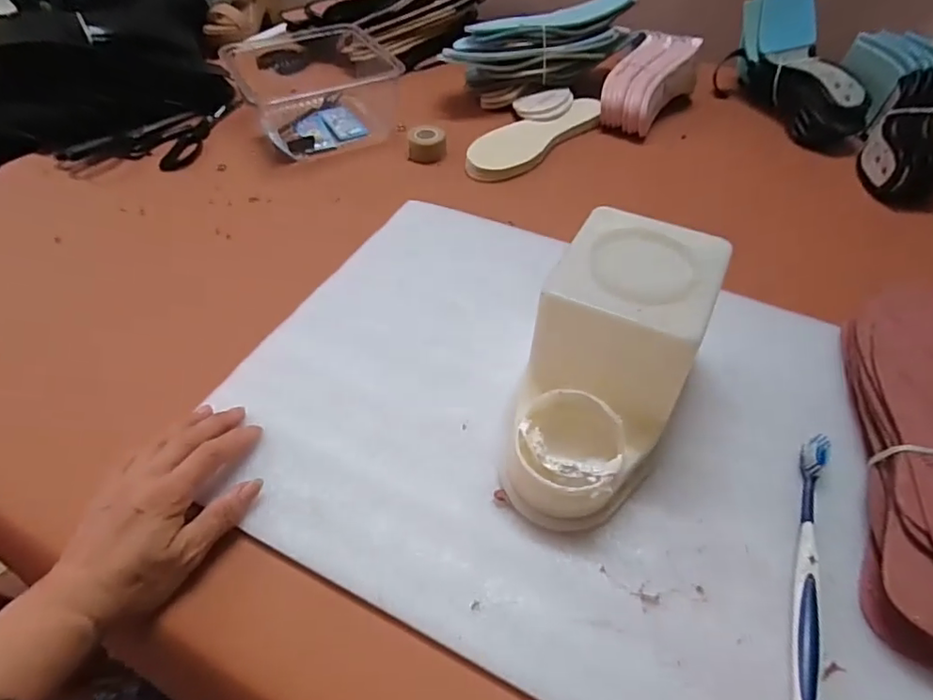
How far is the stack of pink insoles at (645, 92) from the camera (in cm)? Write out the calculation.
Edges: (696, 36), (605, 127)
True size: about 17.4 cm
Size in the image = sqrt((696 - 605)^2 + (127 - 36)^2) = 129 px
Focal length: about 560 px
Distance = focal length * true size / size in the image = 560 * 17.4 / 129 = 75.5 cm
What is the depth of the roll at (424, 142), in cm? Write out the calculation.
Edges: (407, 144), (446, 144)
True size: about 5.0 cm
Size in the image = 446 - 407 = 39 px
Distance = focal length * true size / size in the image = 560 * 5.0 / 39 = 71.8 cm
